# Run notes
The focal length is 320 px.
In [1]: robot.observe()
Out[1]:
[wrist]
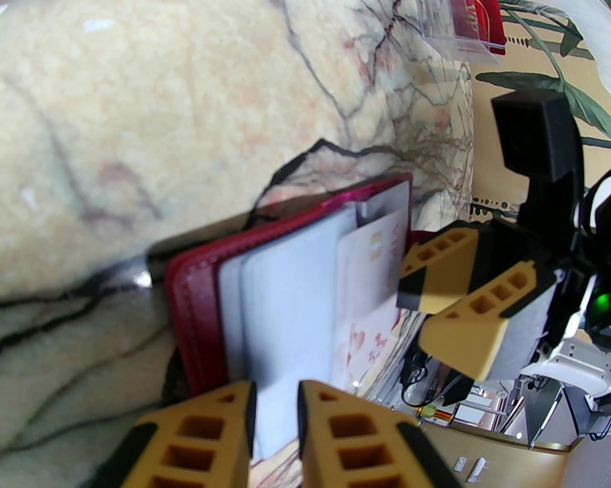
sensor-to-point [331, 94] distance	10.6 centimeters
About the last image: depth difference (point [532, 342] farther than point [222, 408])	3.7 centimeters
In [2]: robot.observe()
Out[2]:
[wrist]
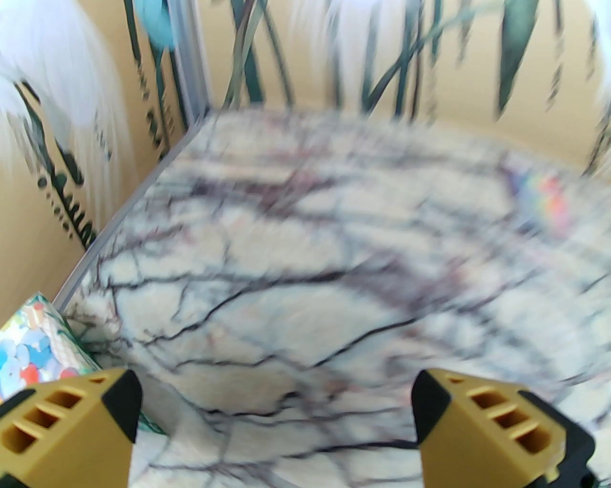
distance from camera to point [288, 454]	15.7 centimeters
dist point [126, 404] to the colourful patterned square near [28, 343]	13.4 centimeters
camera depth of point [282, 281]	25.0 centimeters
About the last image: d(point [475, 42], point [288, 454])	54.3 centimeters
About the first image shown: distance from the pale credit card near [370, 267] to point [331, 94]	7.3 centimeters
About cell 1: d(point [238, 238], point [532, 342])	14.7 centimeters
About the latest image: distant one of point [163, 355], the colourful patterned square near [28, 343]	Point [163, 355]
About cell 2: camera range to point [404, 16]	34.7 centimeters
